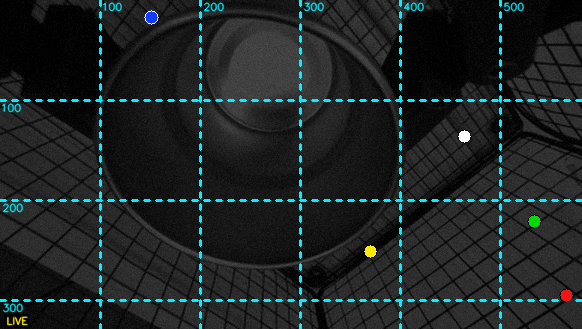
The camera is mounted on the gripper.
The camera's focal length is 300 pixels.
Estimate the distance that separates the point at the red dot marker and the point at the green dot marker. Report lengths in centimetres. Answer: 10cm.
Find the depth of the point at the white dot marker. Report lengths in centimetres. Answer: 21cm.
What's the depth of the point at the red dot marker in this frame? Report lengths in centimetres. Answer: 28cm.
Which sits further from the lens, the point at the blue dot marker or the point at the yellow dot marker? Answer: The point at the yellow dot marker.
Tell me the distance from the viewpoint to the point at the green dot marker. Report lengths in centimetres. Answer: 25cm.
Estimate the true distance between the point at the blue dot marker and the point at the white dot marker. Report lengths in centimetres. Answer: 22cm.
